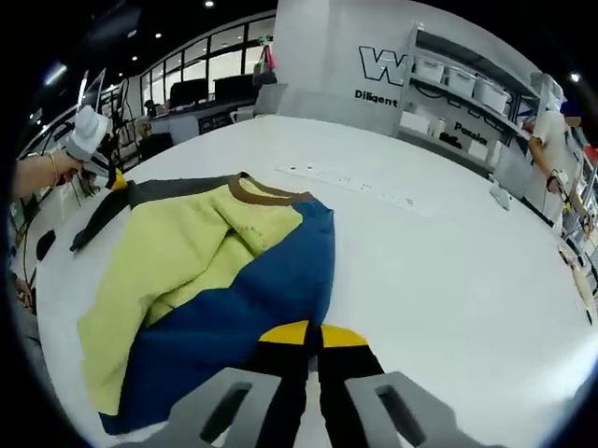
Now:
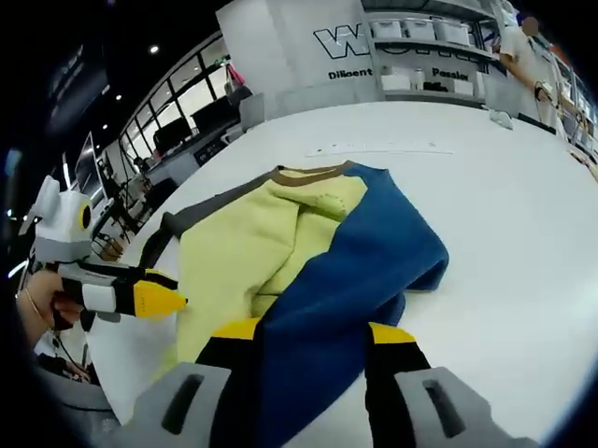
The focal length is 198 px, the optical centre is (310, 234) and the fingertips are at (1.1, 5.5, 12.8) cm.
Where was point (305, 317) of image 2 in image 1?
[181, 341]
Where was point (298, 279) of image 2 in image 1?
[190, 303]
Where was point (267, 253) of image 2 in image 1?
[181, 264]
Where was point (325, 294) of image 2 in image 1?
[205, 327]
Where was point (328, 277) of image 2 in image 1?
[213, 313]
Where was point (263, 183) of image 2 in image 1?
[219, 187]
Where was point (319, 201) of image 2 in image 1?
[243, 232]
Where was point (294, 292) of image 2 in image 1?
[183, 314]
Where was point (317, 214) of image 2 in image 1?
[239, 242]
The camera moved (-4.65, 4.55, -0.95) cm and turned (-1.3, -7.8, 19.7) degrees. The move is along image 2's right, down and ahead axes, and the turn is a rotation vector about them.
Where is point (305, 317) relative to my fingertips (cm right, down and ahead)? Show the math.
In image 1: (181, 341)
Lens distortion: too large to triangulate
Depth by eye ≈ 12.0 cm
Right of the camera ≈ -0.4 cm
Down from the camera ≈ 5.4 cm
Offset = (right, down, depth) - fingertips = (-0.4, 5.4, 12.0) - (1.1, 5.5, 12.8) = (-1.5, -0.1, -0.8) cm
Between the fingers? yes
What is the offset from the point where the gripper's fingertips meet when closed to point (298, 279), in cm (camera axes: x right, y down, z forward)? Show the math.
In image 1: (190, 303)
Lens distortion: too large to triangulate
Depth by eye ≈ 15.6 cm
Right of the camera = (x - centre x) · depth / focal length = (298 - 310) · 15.6 / 198 = -0.9 cm
Down from the camera = (y - centre y) · depth / focal length = (279 - 234) · 15.6 / 198 = 3.5 cm
Offset = (right, down, depth) - fingertips = (-0.9, 3.5, 15.6) - (1.1, 5.5, 12.8) = (-2.0, -2.0, 2.8) cm
Between the fingers? no
